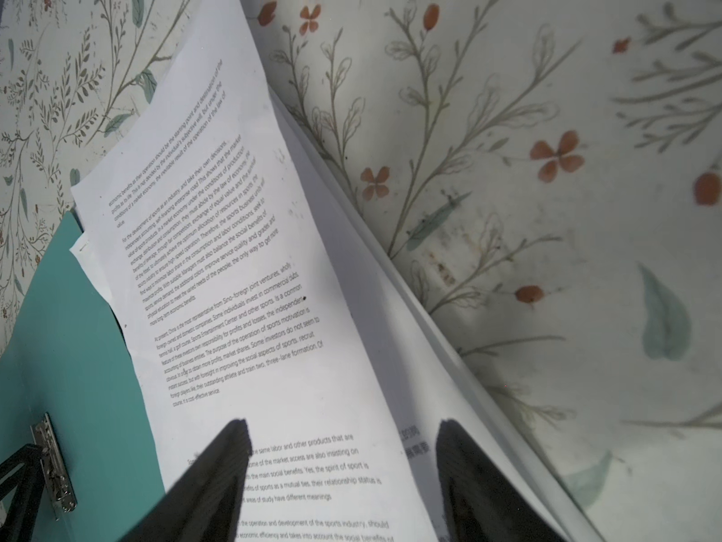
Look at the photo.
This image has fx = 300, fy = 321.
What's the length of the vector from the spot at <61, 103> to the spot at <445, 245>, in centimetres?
33.4 cm
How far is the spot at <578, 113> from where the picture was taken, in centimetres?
9.6 cm
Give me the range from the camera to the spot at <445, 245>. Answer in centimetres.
11.7 cm
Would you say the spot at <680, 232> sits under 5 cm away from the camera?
no
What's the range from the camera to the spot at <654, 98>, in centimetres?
8.8 cm
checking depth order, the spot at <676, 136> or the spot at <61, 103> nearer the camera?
the spot at <676, 136>
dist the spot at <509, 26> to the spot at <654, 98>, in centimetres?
4.6 cm
